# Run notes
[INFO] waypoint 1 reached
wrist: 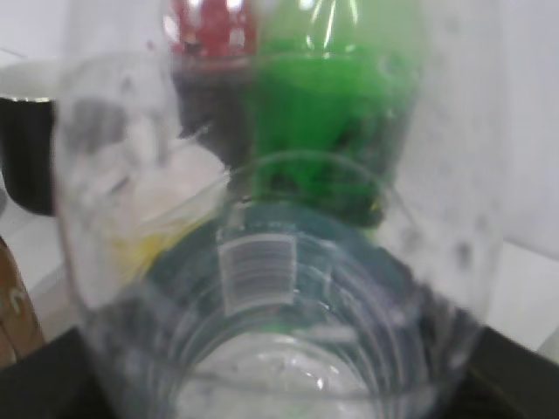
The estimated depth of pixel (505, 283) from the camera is 286 millimetres.
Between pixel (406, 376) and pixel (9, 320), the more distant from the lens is pixel (9, 320).
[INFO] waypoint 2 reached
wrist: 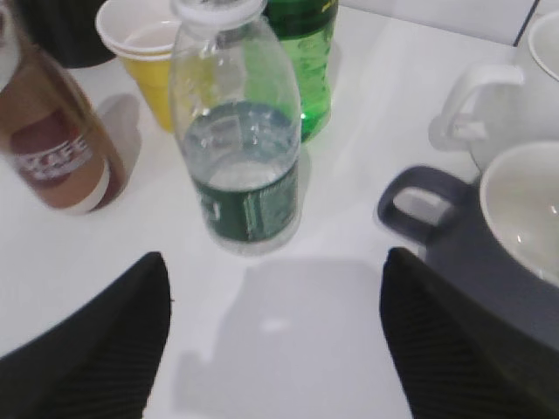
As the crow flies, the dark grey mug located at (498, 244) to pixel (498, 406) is 128 millimetres.
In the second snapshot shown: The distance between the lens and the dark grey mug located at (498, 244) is 174 millimetres.
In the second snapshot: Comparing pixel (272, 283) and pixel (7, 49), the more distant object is pixel (272, 283).
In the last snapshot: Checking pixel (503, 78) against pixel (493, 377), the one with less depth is pixel (493, 377).
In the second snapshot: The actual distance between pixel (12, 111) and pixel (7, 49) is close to 28 millimetres.
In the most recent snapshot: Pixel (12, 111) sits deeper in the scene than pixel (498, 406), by 137 millimetres.
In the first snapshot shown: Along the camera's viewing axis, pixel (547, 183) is 304 millimetres out.
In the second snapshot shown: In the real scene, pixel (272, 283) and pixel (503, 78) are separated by 178 millimetres, point to point.
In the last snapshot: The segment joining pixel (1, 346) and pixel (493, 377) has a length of 260 millimetres.
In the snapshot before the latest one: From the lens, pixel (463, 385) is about 61 millimetres away.
